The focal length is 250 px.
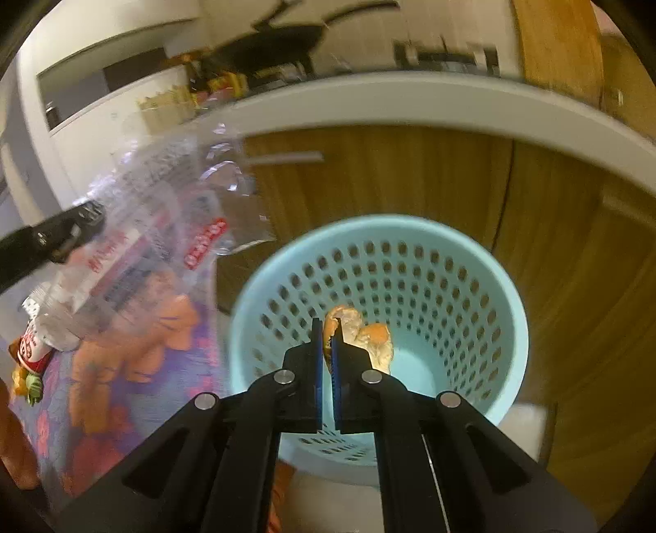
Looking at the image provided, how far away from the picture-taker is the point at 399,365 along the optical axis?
0.41m

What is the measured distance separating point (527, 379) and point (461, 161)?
556 mm

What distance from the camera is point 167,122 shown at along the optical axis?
24.86 inches

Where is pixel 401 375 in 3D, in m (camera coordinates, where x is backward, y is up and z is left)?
(-0.391, -0.186, -0.127)

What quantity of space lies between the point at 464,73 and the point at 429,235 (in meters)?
0.22

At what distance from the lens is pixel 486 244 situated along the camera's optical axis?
29.1cm

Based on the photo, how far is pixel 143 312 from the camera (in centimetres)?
17.9

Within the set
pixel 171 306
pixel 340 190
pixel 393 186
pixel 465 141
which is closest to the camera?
pixel 171 306

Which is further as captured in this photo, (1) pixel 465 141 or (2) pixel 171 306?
(1) pixel 465 141

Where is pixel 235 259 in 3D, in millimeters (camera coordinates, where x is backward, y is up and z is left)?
(-623, 19, 236)

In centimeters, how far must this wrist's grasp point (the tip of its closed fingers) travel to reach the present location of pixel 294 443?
9.2

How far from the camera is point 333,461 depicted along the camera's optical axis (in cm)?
12.9

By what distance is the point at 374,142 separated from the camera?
0.27 metres

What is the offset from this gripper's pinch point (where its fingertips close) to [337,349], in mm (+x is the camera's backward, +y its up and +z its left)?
(33, 4, -3)

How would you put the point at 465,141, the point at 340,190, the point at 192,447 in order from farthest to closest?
the point at 340,190, the point at 465,141, the point at 192,447

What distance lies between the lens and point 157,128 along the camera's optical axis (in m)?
0.61

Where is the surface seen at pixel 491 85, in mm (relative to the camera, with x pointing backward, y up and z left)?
(-150, 167, -152)

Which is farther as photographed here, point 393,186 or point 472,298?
point 393,186

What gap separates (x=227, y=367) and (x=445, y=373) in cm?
30.5

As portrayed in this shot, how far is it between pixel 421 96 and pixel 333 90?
0.311 feet

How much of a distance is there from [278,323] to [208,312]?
108 millimetres

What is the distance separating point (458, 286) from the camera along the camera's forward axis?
0.870 feet

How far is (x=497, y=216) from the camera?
25.6cm

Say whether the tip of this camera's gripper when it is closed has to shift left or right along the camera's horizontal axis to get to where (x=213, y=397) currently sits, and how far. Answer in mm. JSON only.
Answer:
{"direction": "left", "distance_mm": 36}

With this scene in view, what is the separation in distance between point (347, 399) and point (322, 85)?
29.0cm

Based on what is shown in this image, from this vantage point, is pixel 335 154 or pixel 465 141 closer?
pixel 465 141

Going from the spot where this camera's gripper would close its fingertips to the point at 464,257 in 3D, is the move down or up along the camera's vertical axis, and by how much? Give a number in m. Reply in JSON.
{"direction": "up", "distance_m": 0.046}
